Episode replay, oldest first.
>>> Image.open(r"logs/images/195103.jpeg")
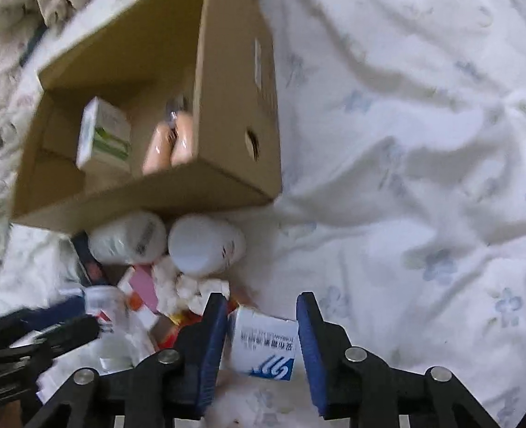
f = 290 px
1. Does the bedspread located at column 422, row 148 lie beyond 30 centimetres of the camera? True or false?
false
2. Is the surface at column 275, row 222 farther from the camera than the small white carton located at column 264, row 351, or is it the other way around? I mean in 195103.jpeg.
the surface at column 275, row 222
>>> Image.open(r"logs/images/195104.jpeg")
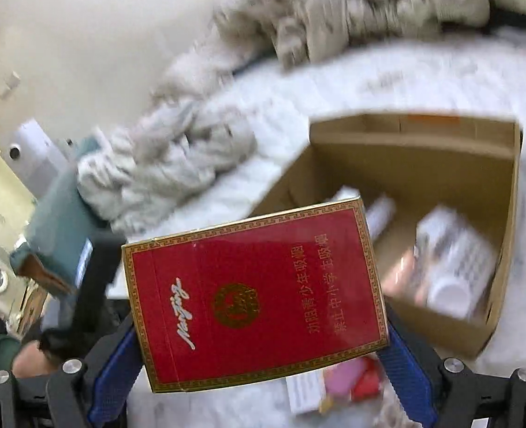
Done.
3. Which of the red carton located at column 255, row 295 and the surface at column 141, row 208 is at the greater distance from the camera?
the surface at column 141, row 208
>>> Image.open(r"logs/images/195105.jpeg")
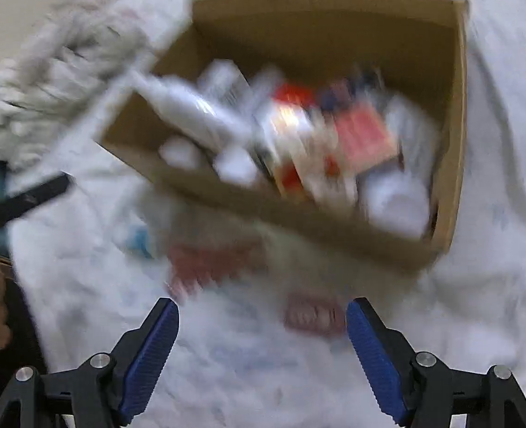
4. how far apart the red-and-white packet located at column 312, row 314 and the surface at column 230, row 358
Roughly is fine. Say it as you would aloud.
eight centimetres
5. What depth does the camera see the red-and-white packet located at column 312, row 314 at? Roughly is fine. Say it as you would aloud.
twenty centimetres
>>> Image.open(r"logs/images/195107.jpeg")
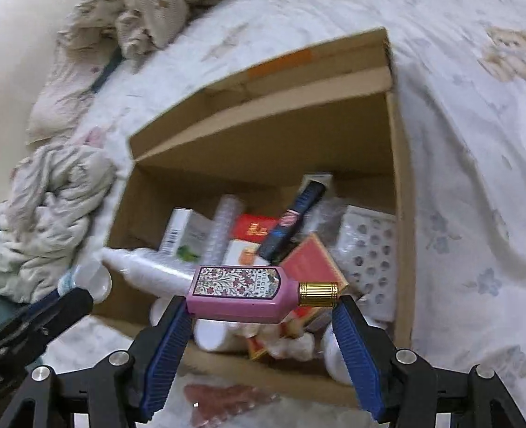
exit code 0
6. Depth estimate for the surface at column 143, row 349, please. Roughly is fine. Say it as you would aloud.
eight centimetres
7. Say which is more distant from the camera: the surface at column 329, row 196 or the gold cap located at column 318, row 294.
the surface at column 329, row 196
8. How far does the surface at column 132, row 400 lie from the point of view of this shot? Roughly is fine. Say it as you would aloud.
six centimetres
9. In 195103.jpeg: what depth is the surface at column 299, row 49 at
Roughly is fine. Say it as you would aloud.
twenty-one centimetres
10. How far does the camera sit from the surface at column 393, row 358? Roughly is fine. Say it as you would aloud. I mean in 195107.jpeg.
seven centimetres
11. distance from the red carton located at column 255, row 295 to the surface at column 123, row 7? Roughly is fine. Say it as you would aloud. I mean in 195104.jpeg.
one hundred seventy-one centimetres
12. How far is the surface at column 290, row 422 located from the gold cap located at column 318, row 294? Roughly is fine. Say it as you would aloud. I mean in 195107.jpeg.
sixteen centimetres
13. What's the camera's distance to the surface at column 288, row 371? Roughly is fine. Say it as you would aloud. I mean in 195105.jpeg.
nineteen centimetres
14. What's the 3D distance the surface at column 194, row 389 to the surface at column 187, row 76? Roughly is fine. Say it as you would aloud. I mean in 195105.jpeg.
thirty-two centimetres
